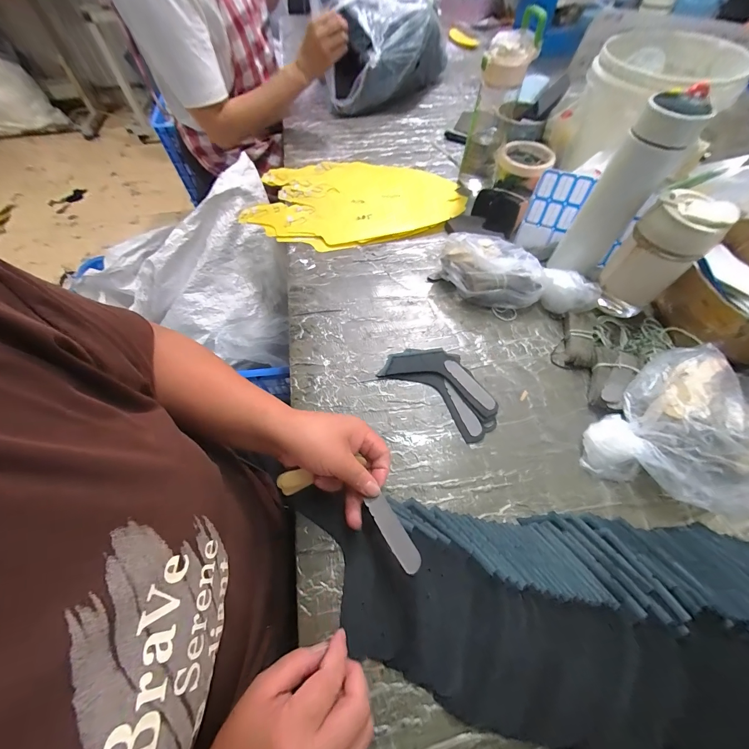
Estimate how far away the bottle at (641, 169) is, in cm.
41.7
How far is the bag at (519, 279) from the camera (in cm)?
49.4
